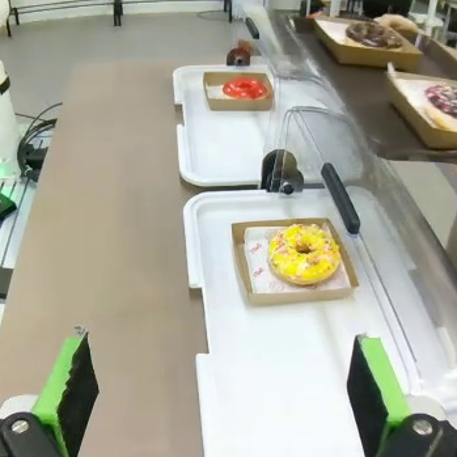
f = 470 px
Prompt: Checking: how far is the yellow donut at (305,258) from the cardboard box at (305,295)?
Response: around 5.0 centimeters

Prompt: I'm curious how wide the yellow donut at (305,258) is.
Response: around 9.3 centimeters

Prompt: Need depth of the yellow donut at (305,258) from the camera.
Response: around 59.4 centimeters

